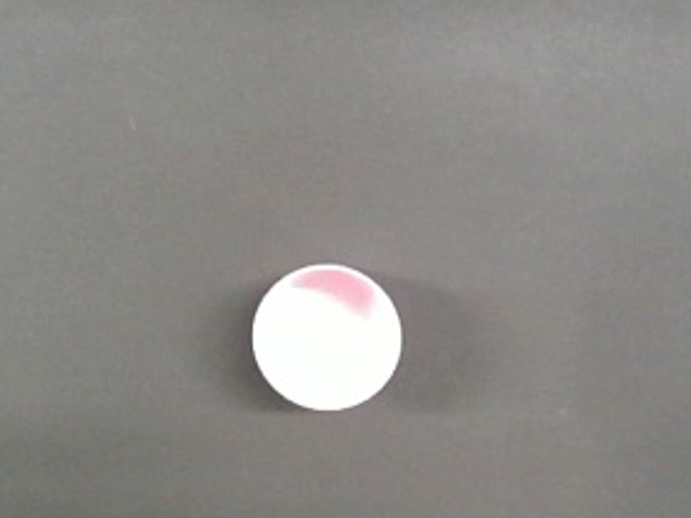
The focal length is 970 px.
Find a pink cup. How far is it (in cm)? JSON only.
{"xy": [324, 339], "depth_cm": 51.4}
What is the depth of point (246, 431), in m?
0.586
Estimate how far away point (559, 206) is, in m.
0.579
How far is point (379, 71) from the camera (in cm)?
55.9
